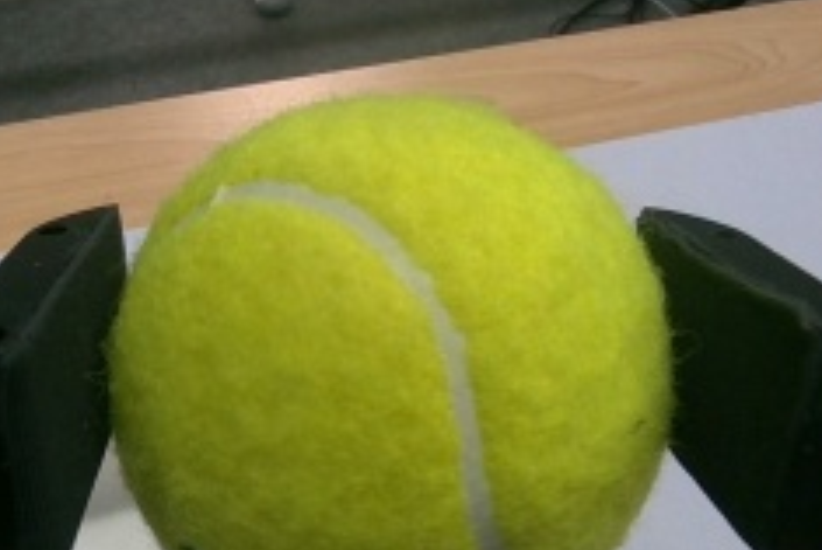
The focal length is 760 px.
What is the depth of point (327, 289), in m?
0.076
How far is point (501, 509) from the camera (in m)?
0.078
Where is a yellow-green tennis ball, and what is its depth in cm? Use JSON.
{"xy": [393, 334], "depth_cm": 7.5}
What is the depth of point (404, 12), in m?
1.543
